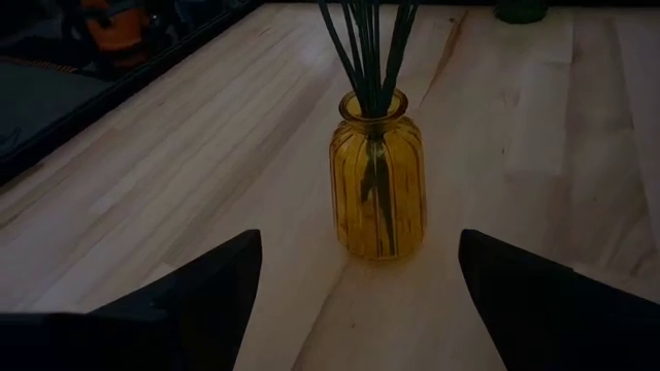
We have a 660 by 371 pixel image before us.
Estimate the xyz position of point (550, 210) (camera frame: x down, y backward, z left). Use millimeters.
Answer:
(17, -247, -163)

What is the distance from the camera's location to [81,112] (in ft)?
1.401

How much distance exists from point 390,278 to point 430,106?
207mm

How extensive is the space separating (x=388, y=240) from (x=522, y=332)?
145mm

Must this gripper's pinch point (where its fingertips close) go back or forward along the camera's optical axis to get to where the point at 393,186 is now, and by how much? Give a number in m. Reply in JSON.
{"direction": "forward", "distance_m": 0.088}

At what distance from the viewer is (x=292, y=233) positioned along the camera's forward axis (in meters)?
0.267

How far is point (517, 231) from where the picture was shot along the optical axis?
0.784ft

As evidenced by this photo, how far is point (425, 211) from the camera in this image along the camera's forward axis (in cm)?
22.8

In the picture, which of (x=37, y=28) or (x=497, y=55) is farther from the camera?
(x=37, y=28)

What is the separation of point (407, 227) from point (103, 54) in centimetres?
298.4

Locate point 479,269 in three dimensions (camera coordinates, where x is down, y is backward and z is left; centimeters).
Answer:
(2.3, -9.4, -4.2)

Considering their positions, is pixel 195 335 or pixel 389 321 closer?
pixel 195 335

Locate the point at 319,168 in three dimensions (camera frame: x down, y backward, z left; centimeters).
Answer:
(-1.9, -31.4, 1.2)

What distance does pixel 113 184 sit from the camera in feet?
1.115

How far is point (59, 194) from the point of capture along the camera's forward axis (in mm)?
343

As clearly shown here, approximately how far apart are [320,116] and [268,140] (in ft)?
0.208

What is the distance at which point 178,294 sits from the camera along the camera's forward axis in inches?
2.51

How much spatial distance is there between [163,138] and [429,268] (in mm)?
326

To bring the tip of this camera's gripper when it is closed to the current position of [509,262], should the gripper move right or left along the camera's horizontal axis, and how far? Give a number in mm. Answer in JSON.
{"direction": "right", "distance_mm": 33}

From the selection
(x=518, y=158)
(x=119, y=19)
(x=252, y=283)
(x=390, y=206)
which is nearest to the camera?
(x=252, y=283)

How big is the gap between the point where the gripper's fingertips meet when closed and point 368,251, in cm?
12.6

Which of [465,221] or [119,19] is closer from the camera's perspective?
[465,221]

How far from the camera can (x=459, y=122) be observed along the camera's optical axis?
0.332m

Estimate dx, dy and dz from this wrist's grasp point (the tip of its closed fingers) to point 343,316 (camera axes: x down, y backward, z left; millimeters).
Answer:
(64, -105, 3)

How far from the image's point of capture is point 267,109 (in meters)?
0.396

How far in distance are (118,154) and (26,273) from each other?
0.150 meters

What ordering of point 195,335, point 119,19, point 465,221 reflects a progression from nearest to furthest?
1. point 195,335
2. point 465,221
3. point 119,19
